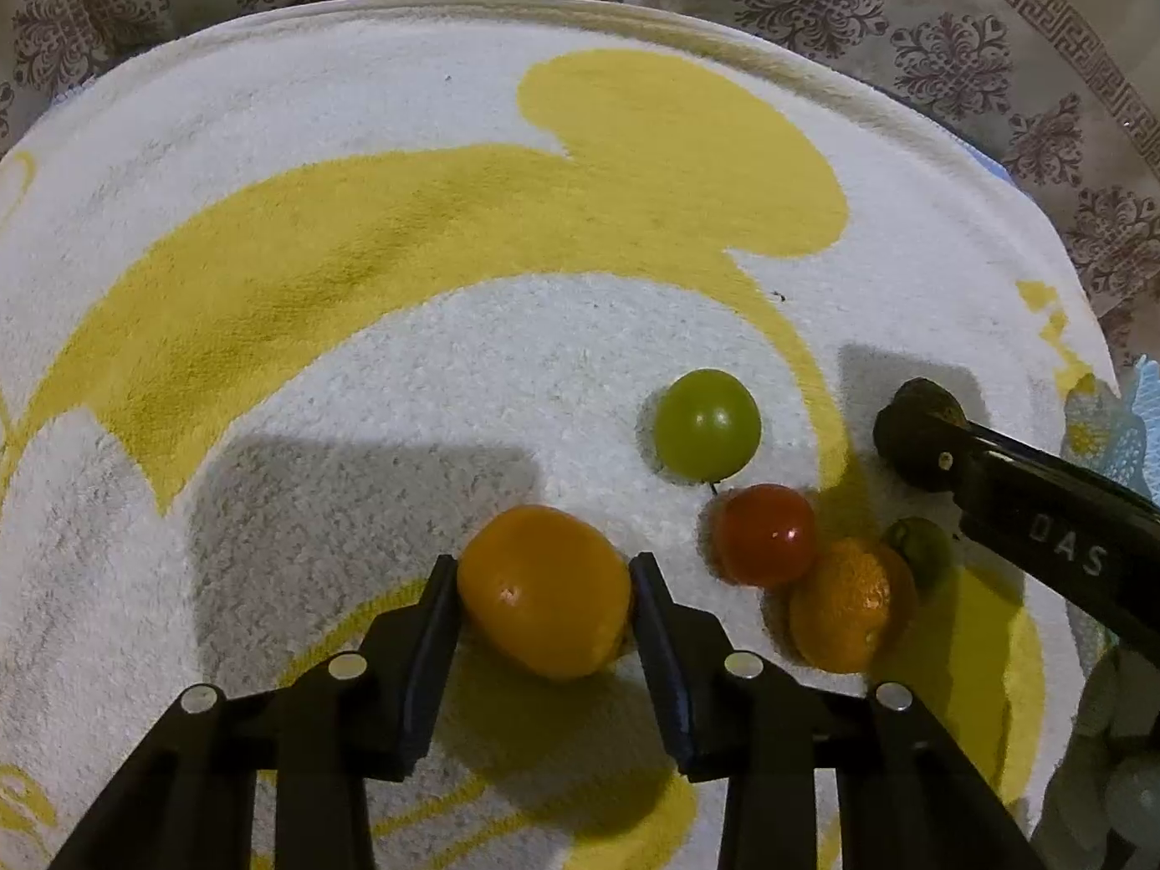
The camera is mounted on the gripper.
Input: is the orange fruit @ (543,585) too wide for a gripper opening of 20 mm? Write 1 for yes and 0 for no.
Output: 1
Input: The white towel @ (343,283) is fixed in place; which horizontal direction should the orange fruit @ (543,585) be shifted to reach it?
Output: left
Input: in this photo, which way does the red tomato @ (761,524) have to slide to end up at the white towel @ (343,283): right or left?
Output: left
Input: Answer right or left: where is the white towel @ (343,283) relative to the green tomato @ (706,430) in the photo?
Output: left
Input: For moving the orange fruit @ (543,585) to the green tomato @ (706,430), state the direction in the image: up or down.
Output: up
